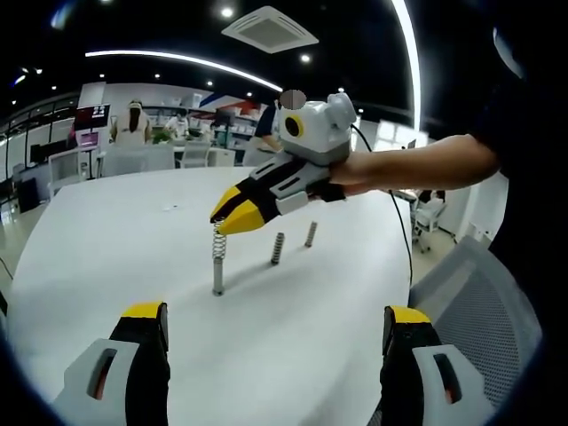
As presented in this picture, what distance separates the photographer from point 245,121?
4.87 m

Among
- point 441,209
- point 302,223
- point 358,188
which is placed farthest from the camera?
point 441,209

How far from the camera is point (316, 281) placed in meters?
0.29

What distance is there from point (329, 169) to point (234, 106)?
594.6 cm

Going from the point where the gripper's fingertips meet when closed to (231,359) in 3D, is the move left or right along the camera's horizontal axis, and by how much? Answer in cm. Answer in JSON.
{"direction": "left", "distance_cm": 5.4}

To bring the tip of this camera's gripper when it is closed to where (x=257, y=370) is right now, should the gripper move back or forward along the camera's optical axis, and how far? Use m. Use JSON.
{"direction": "forward", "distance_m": 0.025}

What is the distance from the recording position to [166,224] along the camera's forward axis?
37.2 centimetres

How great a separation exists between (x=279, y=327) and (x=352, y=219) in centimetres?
52.7

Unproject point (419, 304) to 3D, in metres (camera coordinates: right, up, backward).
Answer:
(0.272, -0.167, -0.268)

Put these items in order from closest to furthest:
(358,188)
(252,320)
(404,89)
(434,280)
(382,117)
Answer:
(252,320)
(358,188)
(434,280)
(404,89)
(382,117)

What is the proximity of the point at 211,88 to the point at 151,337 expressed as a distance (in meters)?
5.87

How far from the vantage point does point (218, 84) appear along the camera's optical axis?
13.632 ft

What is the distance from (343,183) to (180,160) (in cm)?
310.2

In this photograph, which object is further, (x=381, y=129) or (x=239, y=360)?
(x=381, y=129)

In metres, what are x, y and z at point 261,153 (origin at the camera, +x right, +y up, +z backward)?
(-0.169, 0.574, -1.539)

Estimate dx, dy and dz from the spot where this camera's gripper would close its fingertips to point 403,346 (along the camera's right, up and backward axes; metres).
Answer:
(0.050, 0.003, 0.060)

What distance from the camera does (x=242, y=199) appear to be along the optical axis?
20.5 centimetres

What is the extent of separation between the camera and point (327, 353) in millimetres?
169

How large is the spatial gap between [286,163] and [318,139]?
0.06 meters

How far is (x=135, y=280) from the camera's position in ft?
0.66

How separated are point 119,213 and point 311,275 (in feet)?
1.61

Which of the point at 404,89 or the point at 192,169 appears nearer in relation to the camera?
the point at 192,169

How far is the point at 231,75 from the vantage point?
4032mm

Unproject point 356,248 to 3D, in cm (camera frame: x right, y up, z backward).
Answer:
(18.3, -7.1, -43.0)

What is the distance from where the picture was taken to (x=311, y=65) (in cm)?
300.0

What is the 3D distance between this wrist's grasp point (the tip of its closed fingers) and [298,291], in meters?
0.16

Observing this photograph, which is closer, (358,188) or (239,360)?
(239,360)
